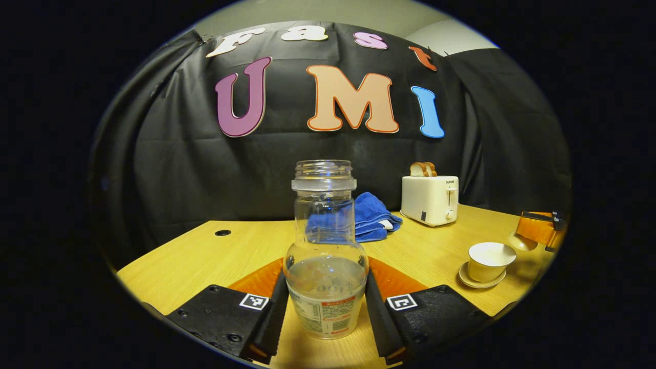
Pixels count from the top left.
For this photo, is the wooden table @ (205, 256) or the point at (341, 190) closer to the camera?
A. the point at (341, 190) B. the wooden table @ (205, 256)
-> A. the point at (341, 190)
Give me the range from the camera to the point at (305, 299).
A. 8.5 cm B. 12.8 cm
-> A. 8.5 cm
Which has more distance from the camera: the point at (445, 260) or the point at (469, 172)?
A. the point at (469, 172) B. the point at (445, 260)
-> A. the point at (469, 172)
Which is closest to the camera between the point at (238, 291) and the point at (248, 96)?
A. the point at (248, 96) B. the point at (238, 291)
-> B. the point at (238, 291)
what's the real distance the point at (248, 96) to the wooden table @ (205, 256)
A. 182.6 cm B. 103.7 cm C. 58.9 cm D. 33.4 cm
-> C. 58.9 cm
